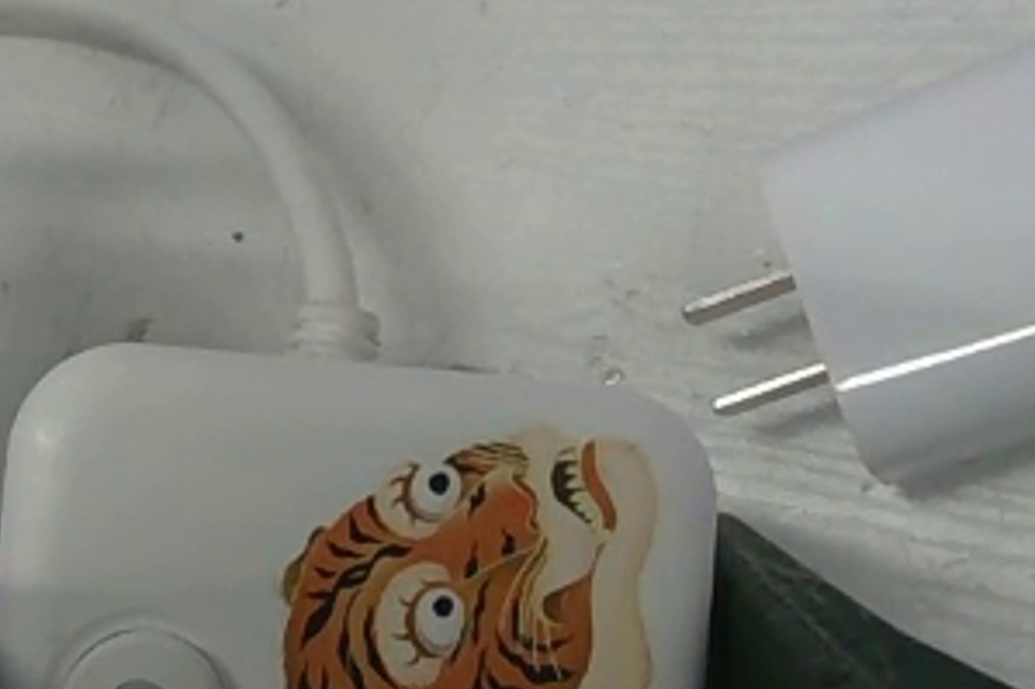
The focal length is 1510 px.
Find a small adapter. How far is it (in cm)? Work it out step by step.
Position in the image: (1005, 268)
Opposite edges: (875, 110), (1013, 447)
Size in pixels = √((1013 − 875)² + (447 − 110)²) = 364 px
Real size ≈ 4.2 cm
Distance from the camera = focal length × real size ÷ size in pixels = 1510 × 4.2 ÷ 364 = 17.4 cm
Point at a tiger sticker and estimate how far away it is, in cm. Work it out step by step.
Position in the image: (465, 590)
Opposite edges: (284, 674), (641, 607)
Size in pixels = √((641 − 284)² + (674 − 607)²) = 363 px
Real size ≈ 2.6 cm
Distance from the camera = focal length × real size ÷ size in pixels = 1510 × 2.6 ÷ 363 = 10.8 cm
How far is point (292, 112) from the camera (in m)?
0.244
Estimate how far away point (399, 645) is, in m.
0.107
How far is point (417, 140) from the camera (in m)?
0.232
